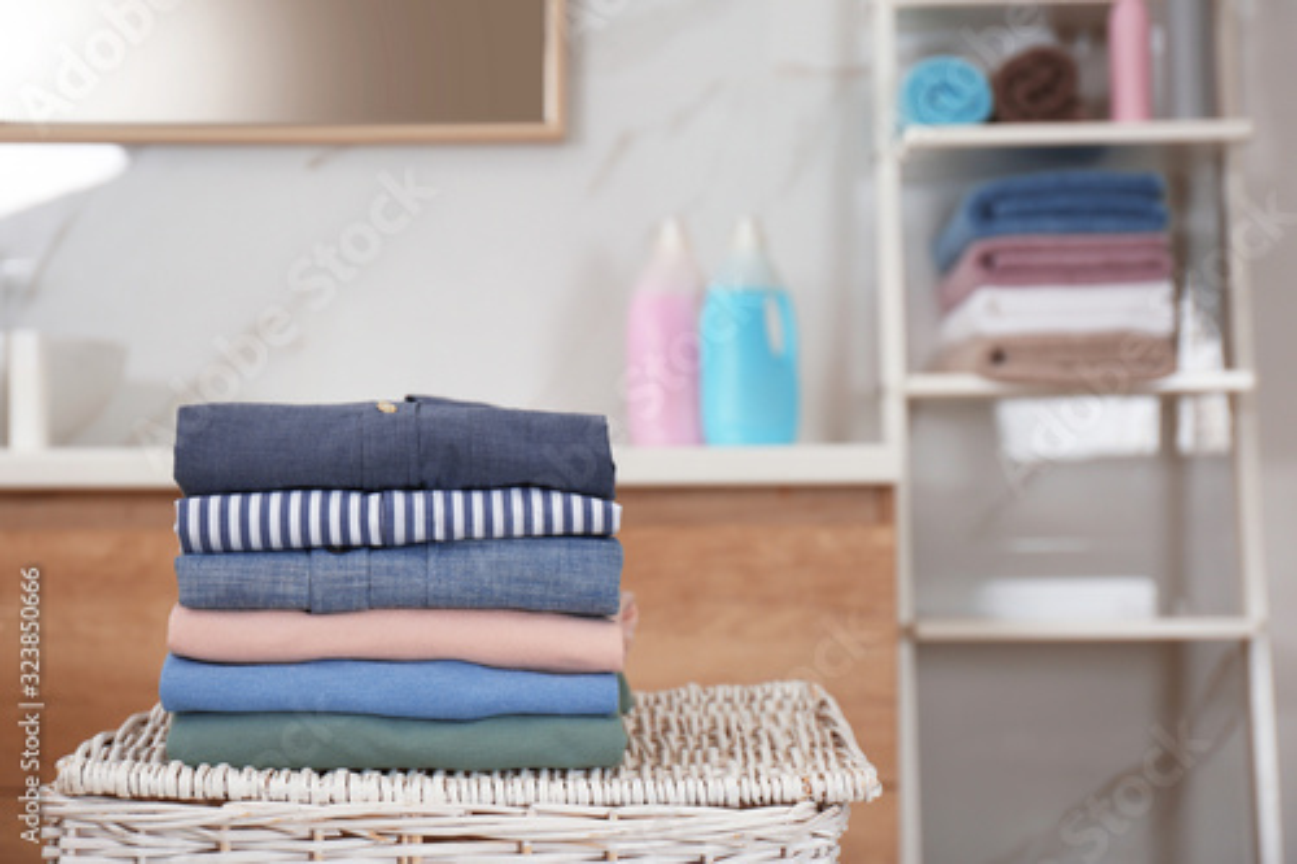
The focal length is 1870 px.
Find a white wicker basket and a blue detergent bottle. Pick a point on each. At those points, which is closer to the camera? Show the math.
White wicker basket: at (488, 816), depth ≈ 112.4 cm
Blue detergent bottle: at (748, 348), depth ≈ 216.5 cm
Depths: 112.4 < 216.5
Closer: white wicker basket
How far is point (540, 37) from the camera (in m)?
2.347
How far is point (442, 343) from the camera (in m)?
2.385
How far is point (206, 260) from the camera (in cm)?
239.4
